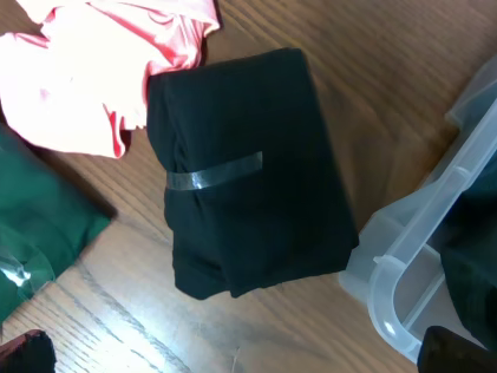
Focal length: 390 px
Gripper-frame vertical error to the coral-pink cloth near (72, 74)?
up 4 centimetres

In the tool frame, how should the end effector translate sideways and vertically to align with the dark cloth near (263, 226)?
right 3 centimetres and down 5 centimetres

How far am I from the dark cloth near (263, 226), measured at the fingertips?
18 centimetres

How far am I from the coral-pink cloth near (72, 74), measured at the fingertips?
27 centimetres

